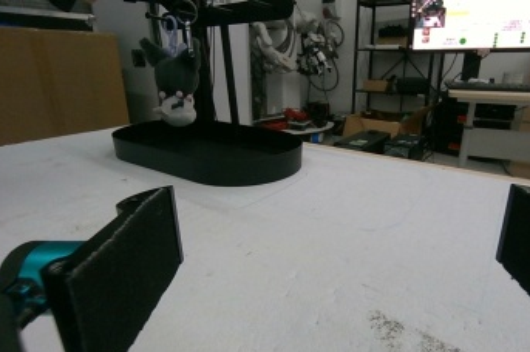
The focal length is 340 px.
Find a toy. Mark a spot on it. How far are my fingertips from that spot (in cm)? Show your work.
Where the fingertips would meet: at (328, 204), depth ≈ 11.2 cm
Toy: at (176, 65), depth ≈ 47.1 cm
Forward = object depth − fingertip depth = 47.1 − 11.2 = 35.9 cm
Right of the fingertips ≈ -18.5 cm
Down from the fingertips ≈ -17.5 cm
Total distance = √(forward² + right² + down²) = √(35.9² + (-18.5)² + (-17.5)²) = 44.0 cm
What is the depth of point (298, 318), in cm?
18.3
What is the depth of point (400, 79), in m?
2.79
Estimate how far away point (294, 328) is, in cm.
17.6
